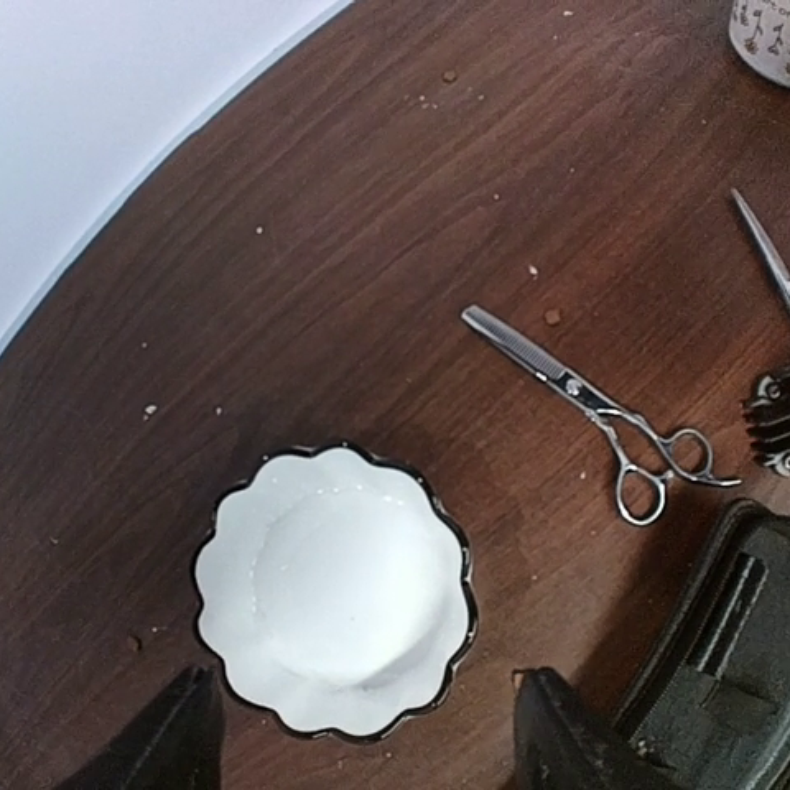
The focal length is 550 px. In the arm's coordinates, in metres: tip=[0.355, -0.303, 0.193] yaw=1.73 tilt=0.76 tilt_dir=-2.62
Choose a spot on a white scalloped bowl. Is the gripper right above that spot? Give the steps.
White scalloped bowl: pixel (339, 613)
Going straight down, the gripper lands at: (471, 623)
Offset right in the picture ≈ -0.072 m
Offset up in the picture ≈ 0.000 m
Picture right, in the arm's axes = (cos(yaw), sin(yaw)) = (cos(1.73), sin(1.73)) = (-0.159, 0.987)
Picture up, in the arm's axes = (-sin(yaw), cos(yaw)) = (-0.987, -0.159)
Move = offset right × picture right + offset up × picture up = -0.072 × (-0.159, 0.987) + 0.000 × (-0.987, -0.159) = (0.011, -0.071) m
New position = tip + move = (0.355, -0.303) + (0.011, -0.071) = (0.366, -0.374) m
Distance to move = √(0.011² + (-0.071)²) = 0.072 m
Lined up (within 0.02 m)? 0.072 ≥ 0.02, so no
